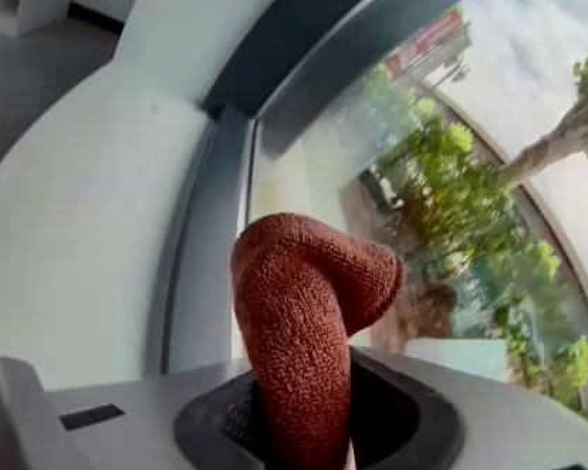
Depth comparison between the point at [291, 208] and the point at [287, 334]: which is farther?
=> The point at [291, 208] lies farther out.
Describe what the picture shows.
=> A reddish-brown textured cloth is held up by a dark gripper in front of a grey-framed window, with a white wall on the left and greenery and a tree trunk outside.
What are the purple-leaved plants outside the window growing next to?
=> The plants outside the window have green leaves, not purple ones, and they grow beside a tree trunk.
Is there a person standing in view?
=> No, there is no person to be seen in the picture.
